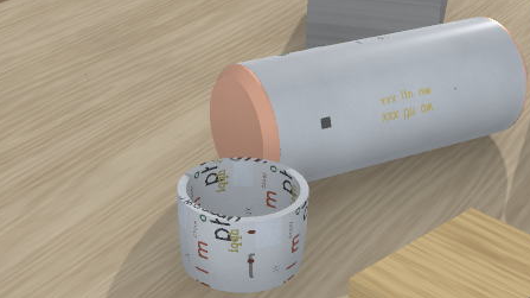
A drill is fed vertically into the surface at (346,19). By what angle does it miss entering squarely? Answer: approx. 90 degrees
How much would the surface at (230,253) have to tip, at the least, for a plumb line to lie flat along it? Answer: approx. 2 degrees
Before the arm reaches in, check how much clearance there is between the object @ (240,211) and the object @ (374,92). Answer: approx. 0.3 inches
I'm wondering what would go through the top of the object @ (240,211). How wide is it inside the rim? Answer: approx. 1.6 inches
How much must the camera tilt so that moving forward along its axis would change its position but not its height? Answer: approx. 27 degrees
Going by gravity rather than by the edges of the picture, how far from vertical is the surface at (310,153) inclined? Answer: approx. 5 degrees
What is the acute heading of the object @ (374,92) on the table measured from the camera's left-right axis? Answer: approx. 30 degrees
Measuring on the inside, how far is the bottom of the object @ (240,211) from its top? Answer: approx. 1.0 inches
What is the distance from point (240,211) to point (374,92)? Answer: approx. 2.9 inches
